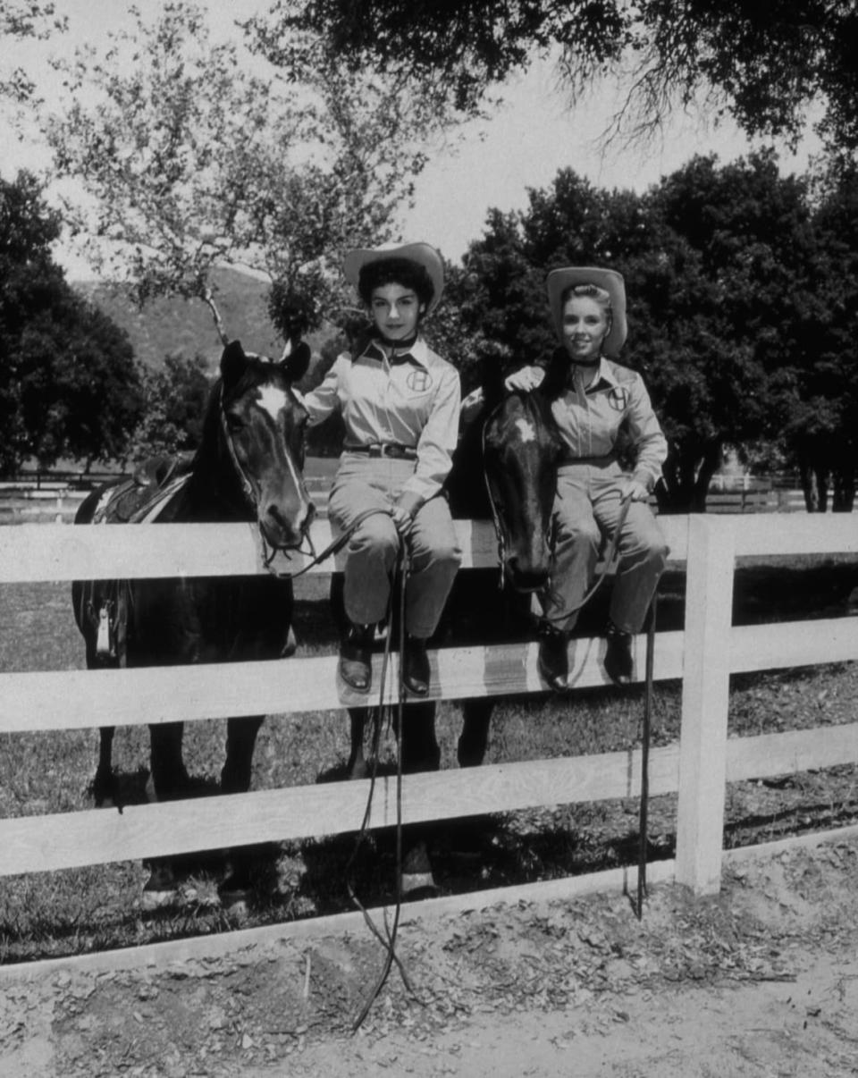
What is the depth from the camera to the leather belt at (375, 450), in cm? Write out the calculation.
Edges: (343, 447), (416, 452)
True span across the view ~ 28.3 cm
Span in the image = sqrt((416 - 343)**2 + (452 - 447)**2) = 73 px
Focal length ~ 1030 px
Depth = focal length * true span / span in the image = 1030 * 28.3 / 73 = 399.3 cm
